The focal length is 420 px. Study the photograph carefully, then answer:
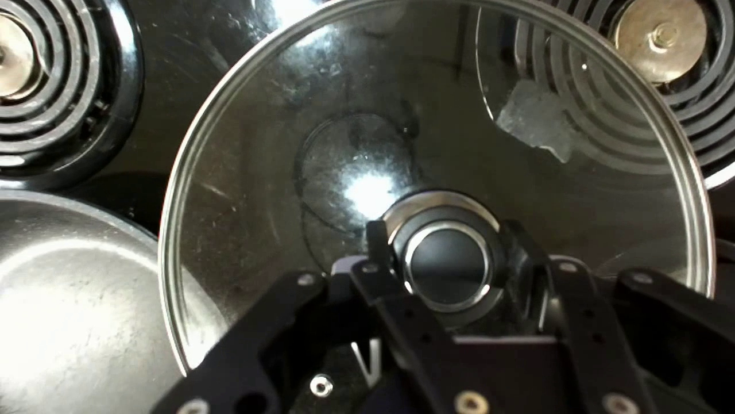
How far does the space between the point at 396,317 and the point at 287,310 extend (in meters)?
0.028

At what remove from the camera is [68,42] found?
283 mm

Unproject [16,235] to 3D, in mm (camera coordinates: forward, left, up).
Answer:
(281, 235, -18)

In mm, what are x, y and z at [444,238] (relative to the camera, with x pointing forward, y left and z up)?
(157, -28, -11)

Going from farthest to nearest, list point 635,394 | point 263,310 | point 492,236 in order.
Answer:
point 492,236, point 263,310, point 635,394

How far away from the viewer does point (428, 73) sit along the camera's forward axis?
26.0cm

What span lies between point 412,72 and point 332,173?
0.260ft

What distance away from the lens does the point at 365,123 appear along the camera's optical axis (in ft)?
0.857

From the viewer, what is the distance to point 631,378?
0.074 meters

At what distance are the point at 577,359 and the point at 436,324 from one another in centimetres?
2.8

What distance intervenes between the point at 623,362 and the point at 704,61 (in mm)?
298

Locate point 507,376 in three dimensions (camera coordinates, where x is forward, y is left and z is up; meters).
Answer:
(0.086, -0.028, -0.034)

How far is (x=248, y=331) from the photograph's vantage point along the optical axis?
97 mm

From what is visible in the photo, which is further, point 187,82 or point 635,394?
point 187,82

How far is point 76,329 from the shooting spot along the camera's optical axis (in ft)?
1.000

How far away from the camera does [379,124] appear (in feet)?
0.859

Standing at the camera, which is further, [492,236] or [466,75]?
[466,75]

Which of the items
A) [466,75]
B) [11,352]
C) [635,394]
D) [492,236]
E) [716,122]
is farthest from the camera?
[11,352]

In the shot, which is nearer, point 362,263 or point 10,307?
point 362,263

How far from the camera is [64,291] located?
11.82 inches

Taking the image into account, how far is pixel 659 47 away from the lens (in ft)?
0.917

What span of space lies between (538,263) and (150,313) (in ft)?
0.910

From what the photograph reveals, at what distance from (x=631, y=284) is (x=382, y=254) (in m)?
0.072
